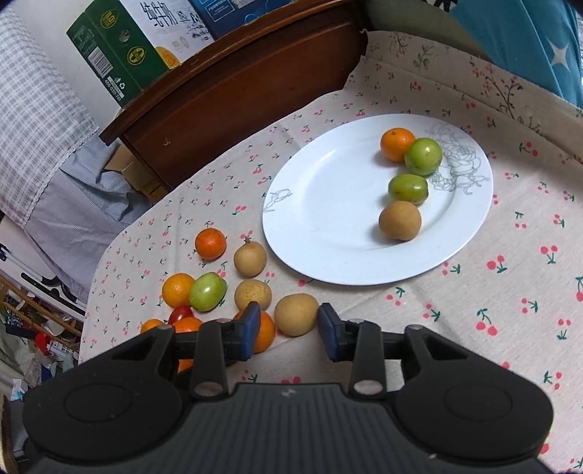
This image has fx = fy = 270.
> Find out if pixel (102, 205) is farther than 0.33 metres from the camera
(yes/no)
yes
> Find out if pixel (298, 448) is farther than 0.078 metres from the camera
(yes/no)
no
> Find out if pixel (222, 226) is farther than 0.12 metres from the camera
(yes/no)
yes
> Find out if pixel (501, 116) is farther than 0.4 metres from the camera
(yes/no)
no
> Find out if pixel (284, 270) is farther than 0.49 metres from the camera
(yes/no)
no
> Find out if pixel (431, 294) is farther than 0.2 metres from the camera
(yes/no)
no
